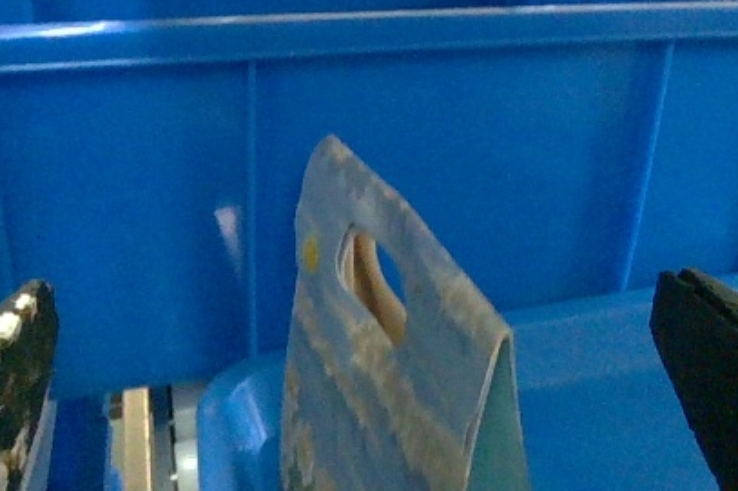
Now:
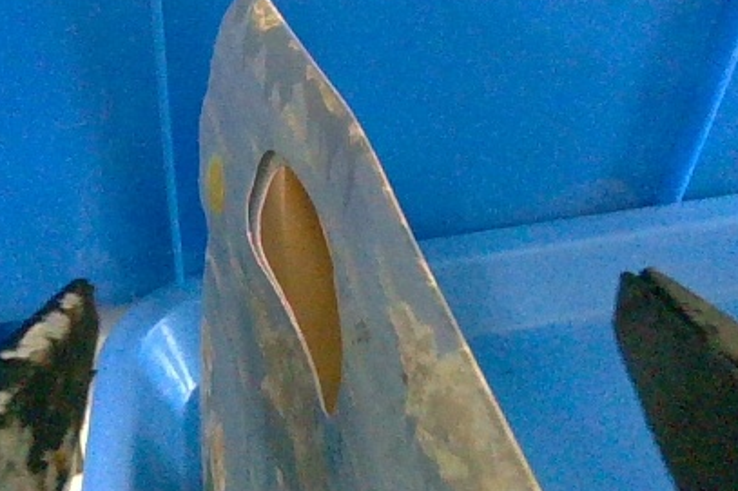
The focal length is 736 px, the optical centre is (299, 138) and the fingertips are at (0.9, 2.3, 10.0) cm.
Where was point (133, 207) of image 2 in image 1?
[220, 305]
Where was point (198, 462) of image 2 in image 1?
[278, 483]
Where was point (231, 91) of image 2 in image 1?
[321, 196]
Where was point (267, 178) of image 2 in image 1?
[349, 241]
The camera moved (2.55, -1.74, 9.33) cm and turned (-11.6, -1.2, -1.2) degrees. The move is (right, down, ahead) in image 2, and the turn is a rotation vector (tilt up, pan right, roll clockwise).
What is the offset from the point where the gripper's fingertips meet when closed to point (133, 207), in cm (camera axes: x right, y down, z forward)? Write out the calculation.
Same point in image 1: (220, 305)
Lens distortion: small
Corrected for the turn = (220, 305) rotated by (11.6, 1.2, 1.2) degrees = (235, 152)
Parallax in x = 235 - 133 = 102 px
Pixels from centre = 235 - 299 = -64 px
Depth = (focal length * move right - pixels from centre * move ahead) / parallax = (736 * 2.55 - (-64) * 9.33) / 102 = (1876.8 - (-597.12)) / 102 = 2473.92 / 102 = 24.3 cm
Right of the camera = (x - centre x) * depth / focal length = (133 - 299) * 24.3 / 736 = -5.5 cm
Down from the camera = (y - centre y) * depth / focal length = (207 - 138) * 24.3 / 736 = 2.3 cm
Offset = (right, down, depth) - fingertips = (-5.5, 2.3, 24.3) - (0.9, 2.3, 10.0) = (-6.4, 0.0, 14.3) cm
Would closing now pinch that exact spot? no
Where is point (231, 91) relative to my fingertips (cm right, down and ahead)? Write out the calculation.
Same point in image 1: (321, 196)
Lens distortion: small
Corrected for the turn = (321, 196) rotated by (11.6, 1.2, 1.2) degrees = (337, 47)
Parallax in x = 337 - 231 = 106 px
Pixels from centre = 337 - 299 = 38 px
Depth = (focal length * move right - pixels from centre * move ahead) / parallax = (736 * 2.55 - 38 * 9.33) / 106 = (1876.8 - 354.54) / 106 = 1522.26 / 106 = 14.4 cm
Right of the camera = (x - centre x) * depth / focal length = (231 - 299) * 14.4 / 736 = -1.3 cm
Down from the camera = (y - centre y) * depth / focal length = (91 - 138) * 14.4 / 736 = -0.9 cm
Offset = (right, down, depth) - fingertips = (-1.3, -0.9, 14.4) - (0.9, 2.3, 10.0) = (-2.2, -3.2, 4.4) cm
Would closing now pinch that exact spot? no
